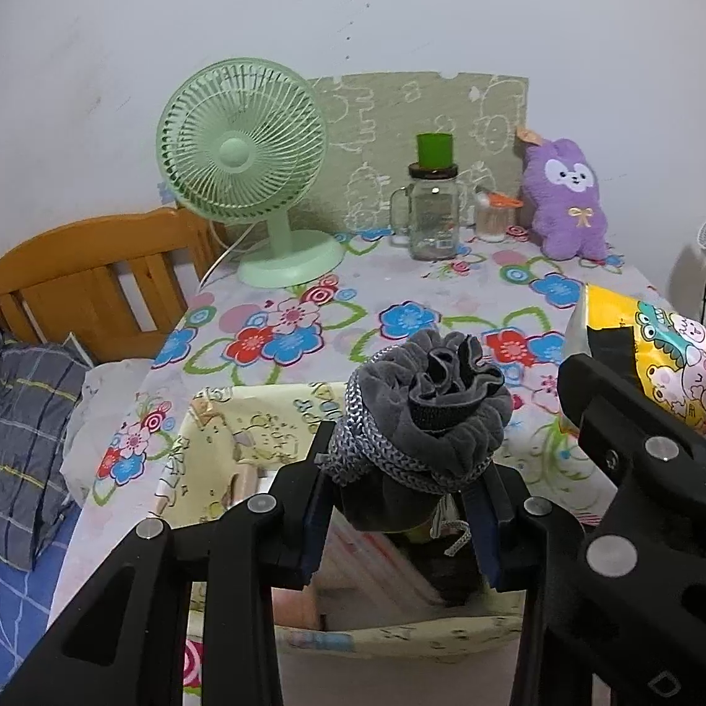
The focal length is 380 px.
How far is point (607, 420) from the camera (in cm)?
7.5
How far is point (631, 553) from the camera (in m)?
0.038
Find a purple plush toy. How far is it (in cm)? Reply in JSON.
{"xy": [562, 184], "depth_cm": 53.3}
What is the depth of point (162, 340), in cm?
76.5
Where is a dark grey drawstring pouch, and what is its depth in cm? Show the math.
Pixel: (423, 422)
Edges: (358, 368), (463, 487)
Size in the image = √((463 - 358)² + (487 - 368)²) = 159 px
Real size ≈ 3.6 cm
Distance from the camera = focal length · real size / size in the image = 380 · 3.6 / 159 = 8.6 cm
